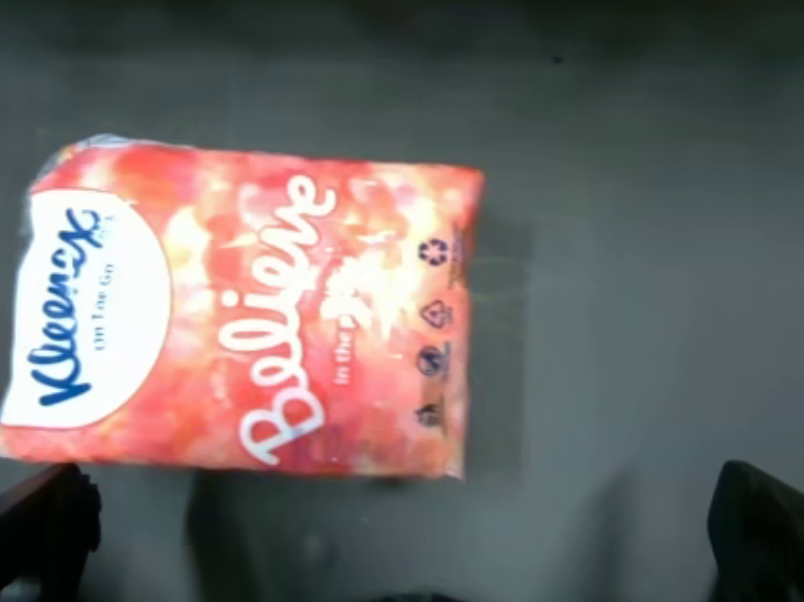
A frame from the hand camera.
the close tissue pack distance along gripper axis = 1.1 centimeters.
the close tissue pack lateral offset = Left by 2.3 centimeters.
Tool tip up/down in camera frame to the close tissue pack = Up.
